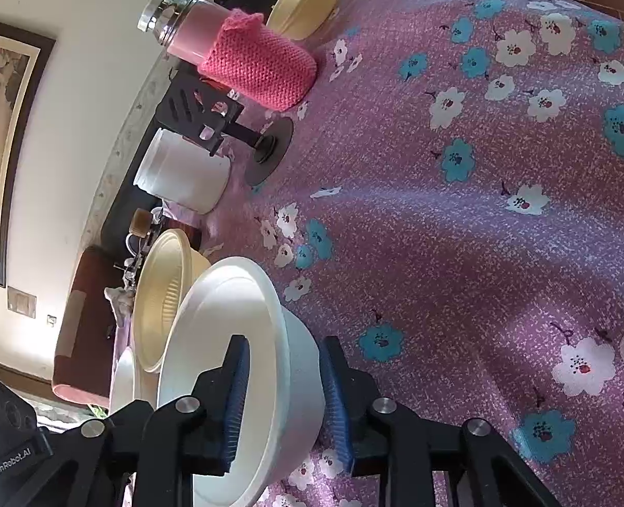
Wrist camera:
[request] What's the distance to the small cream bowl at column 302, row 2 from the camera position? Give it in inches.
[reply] approx. 11.8 inches
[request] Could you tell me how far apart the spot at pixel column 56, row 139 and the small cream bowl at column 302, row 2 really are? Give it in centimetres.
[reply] approx. 172.0 centimetres
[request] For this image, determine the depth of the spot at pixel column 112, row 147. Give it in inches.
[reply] approx. 56.4 inches
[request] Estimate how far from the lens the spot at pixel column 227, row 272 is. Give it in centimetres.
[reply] approx. 18.6 centimetres
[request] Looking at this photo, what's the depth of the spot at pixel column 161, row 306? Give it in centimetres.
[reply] approx. 34.6 centimetres
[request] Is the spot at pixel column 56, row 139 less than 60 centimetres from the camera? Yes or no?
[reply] no
